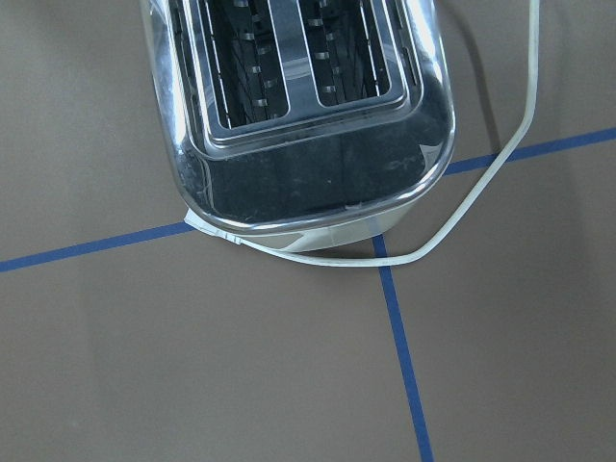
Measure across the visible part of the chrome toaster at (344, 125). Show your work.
Physical size ≈ 14.8 cm
Opposite edges: (163, 125), (453, 125)
Size in the image = 453 - 163 = 290 px
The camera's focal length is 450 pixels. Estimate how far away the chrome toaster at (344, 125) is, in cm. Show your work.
Depth = focal length × physical size / size in the image = 450 × 14.8 / 290 = 23.0 cm
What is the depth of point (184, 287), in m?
0.406
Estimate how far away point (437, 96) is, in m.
0.222
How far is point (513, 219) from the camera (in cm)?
38.6
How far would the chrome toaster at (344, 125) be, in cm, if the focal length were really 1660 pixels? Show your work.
Depth = focal length × physical size / size in the image = 1660 × 14.8 / 290 = 84.7 cm
